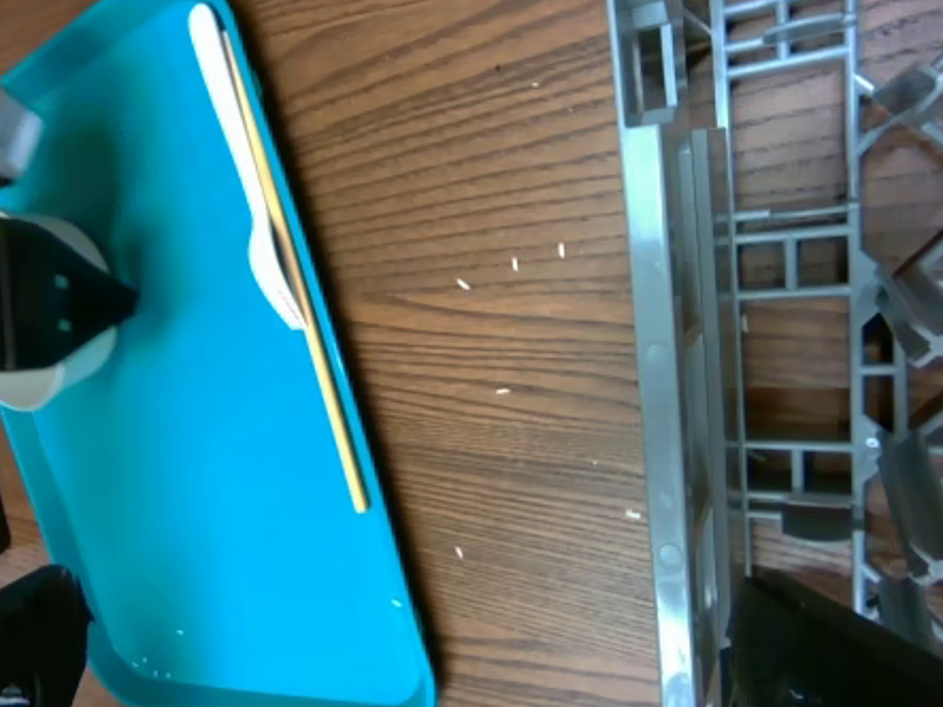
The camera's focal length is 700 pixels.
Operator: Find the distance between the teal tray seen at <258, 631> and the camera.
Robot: ~41.5 centimeters
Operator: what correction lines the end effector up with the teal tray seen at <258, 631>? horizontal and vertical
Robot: left: 9.1 centimeters; down: 25.4 centimeters
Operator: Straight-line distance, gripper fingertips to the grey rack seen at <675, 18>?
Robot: ~15.2 centimeters
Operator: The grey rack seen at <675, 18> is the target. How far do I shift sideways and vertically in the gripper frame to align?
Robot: right: 6.5 centimeters; up: 7.6 centimeters
